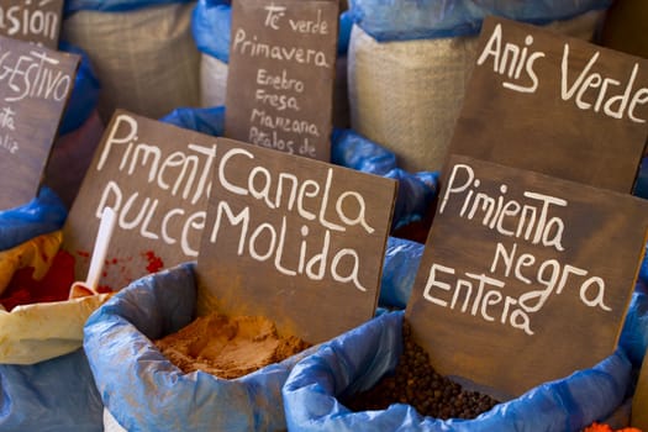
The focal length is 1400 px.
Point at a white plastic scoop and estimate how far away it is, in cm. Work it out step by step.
Location: (96, 257)
Endpoints: (82, 296), (114, 210)
Apparent span = sqrt((114 - 82)^2 + (296 - 210)^2) = 92 px
Physical span ≈ 12.4 cm
Depth = focal length * physical span / apparent span = 1400 * 12.4 / 92 = 188.7 cm
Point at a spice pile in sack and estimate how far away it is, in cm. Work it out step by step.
Location: (421, 388)
Endpoints: (342, 401), (496, 402)
Apparent span = sqrt((496 - 342)^2 + (402 - 401)^2) = 154 px
Physical span ≈ 18.9 cm
Depth = focal length * physical span / apparent span = 1400 * 18.9 / 154 = 171.8 cm
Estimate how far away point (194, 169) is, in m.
2.019
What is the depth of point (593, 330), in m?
1.657
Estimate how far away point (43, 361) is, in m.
1.865
